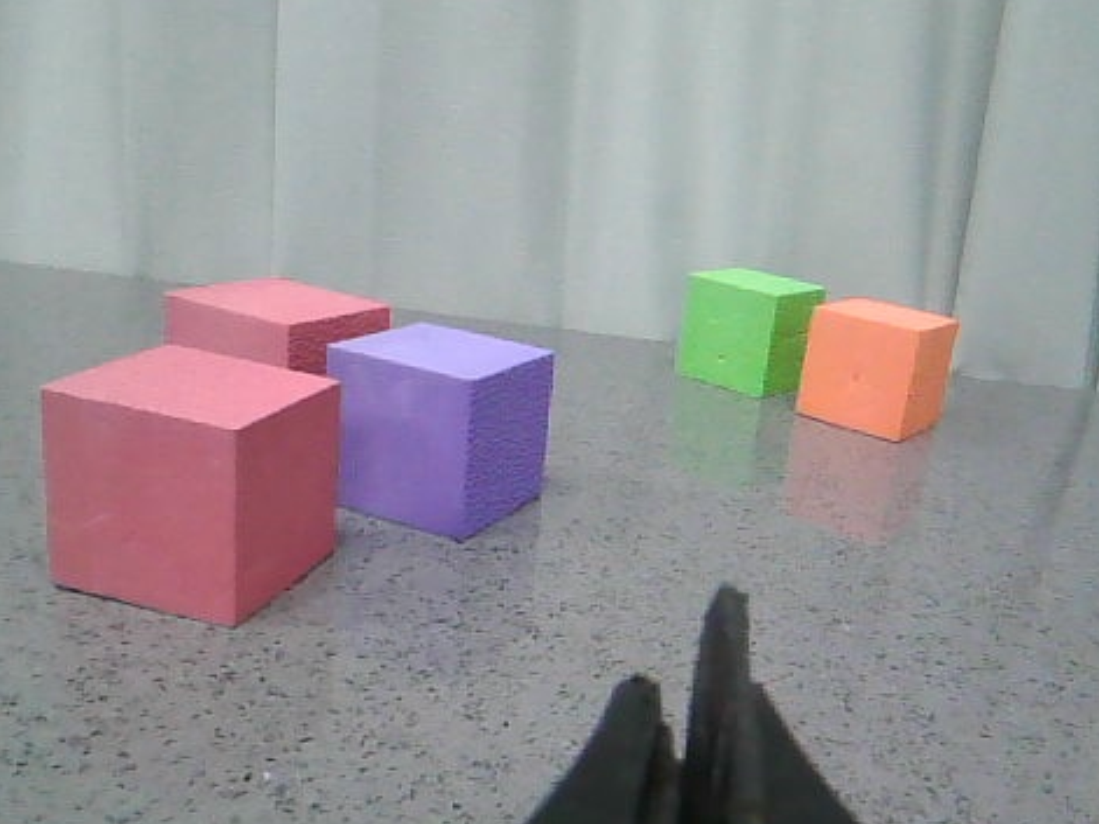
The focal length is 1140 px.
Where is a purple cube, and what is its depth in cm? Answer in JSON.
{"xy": [444, 402], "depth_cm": 39.6}
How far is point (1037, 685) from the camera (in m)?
0.364
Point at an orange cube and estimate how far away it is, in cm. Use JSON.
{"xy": [878, 355], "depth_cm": 59.5}
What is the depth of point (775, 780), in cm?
9.5
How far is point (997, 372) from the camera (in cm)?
77.8
